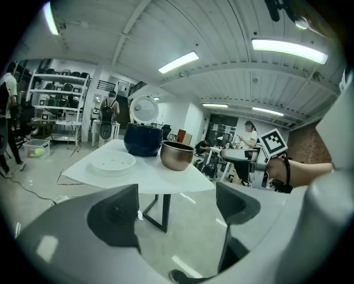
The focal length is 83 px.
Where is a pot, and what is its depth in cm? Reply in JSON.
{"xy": [177, 155], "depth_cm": 44.1}
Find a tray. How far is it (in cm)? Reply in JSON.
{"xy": [113, 162], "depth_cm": 36.5}
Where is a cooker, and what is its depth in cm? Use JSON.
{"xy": [142, 139], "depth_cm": 50.0}
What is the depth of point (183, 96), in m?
3.853
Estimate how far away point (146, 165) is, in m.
0.457
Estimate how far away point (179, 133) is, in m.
3.876
